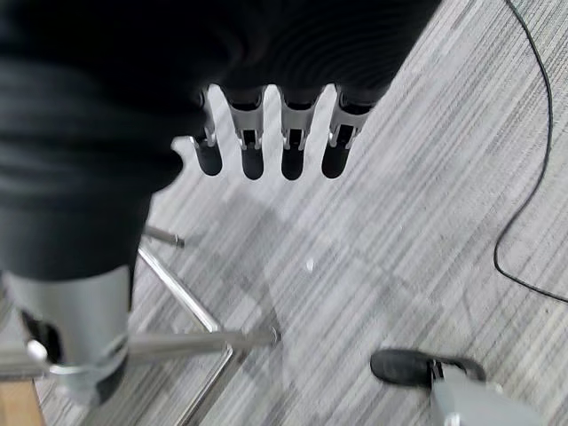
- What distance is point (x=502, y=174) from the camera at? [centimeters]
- 56.3 centimeters
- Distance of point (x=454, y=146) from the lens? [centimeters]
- 60.1 centimeters
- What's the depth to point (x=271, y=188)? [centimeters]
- 71.0 centimeters
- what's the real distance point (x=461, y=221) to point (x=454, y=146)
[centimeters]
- 16.4 centimeters
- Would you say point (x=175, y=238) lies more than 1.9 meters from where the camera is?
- no
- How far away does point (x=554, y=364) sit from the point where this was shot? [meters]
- 0.478 meters
